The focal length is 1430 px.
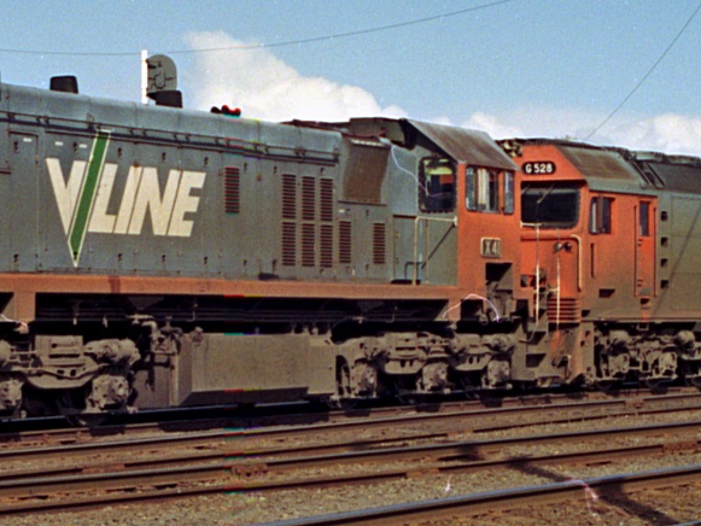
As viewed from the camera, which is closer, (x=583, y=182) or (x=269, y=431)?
(x=269, y=431)

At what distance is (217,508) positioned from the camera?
11.3 meters

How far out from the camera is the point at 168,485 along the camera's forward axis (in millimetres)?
12031

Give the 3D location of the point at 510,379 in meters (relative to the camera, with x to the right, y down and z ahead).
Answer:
(2.43, 1.77, 21.82)

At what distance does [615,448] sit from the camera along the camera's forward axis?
597 inches

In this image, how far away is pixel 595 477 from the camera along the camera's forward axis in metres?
13.5

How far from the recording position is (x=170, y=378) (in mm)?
16936

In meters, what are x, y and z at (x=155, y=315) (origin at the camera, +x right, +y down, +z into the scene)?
(-2.29, 0.62, 16.70)

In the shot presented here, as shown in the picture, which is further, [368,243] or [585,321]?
[585,321]

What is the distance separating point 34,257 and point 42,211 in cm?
52

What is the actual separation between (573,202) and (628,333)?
2.72m

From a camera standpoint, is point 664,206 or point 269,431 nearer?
point 269,431

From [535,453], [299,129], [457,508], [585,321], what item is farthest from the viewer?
[585,321]

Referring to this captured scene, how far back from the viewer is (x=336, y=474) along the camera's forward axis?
42.6 ft

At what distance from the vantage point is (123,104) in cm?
1649

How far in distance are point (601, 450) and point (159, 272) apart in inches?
218

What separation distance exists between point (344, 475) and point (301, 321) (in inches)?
232

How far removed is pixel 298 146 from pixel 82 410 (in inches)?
179

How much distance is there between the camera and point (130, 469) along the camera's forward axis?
1239 cm

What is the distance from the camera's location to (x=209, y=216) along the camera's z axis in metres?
17.4

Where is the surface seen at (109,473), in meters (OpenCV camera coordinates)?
(-2.03, 1.77, 11.91)

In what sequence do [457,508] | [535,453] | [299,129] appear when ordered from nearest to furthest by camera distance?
[457,508] → [535,453] → [299,129]

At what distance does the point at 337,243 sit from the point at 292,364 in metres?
1.87
